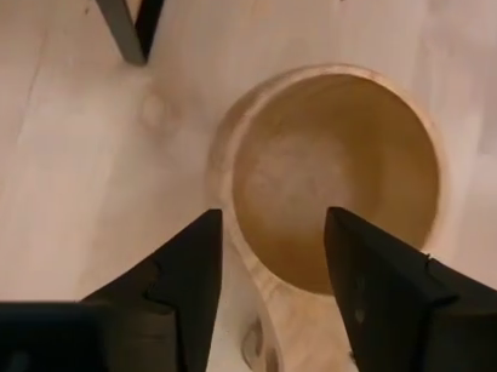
If the camera image were mistakenly flipped horizontally, would the cup located at (332,171) appear to the right or left of the gripper? Left
If you flipped this picture across its vertical axis, on which side of the stub handle begins located at (249,268) would the cup located at (332,171) be: right or left? Left
